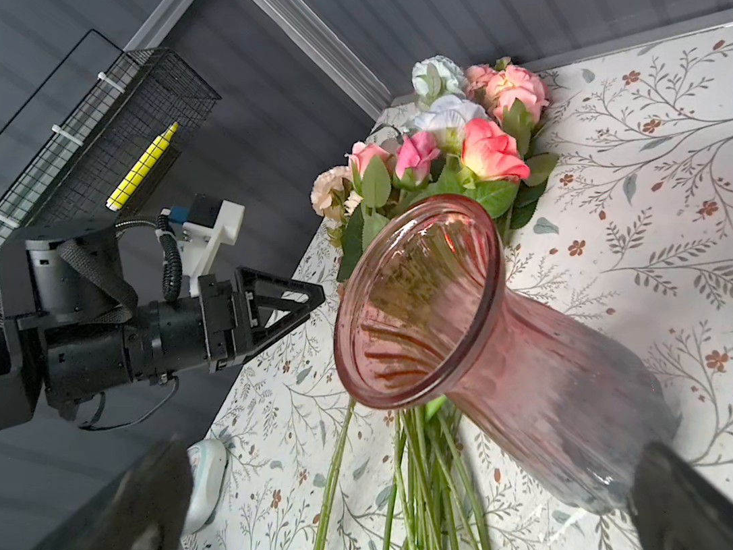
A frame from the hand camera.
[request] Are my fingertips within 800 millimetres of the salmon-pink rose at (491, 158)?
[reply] yep
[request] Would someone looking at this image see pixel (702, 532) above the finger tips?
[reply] Nope.
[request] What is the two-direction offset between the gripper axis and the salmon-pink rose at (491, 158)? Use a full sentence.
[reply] It's 83 millimetres to the right and 73 millimetres down in the gripper's frame.
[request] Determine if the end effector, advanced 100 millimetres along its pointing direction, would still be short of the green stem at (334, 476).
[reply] yep
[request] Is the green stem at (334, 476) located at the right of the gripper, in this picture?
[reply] nope
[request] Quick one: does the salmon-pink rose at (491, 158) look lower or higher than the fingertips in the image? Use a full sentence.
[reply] The salmon-pink rose at (491, 158) is higher in the image.
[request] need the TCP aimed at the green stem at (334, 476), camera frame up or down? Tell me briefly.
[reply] Down, toward the green stem at (334, 476).
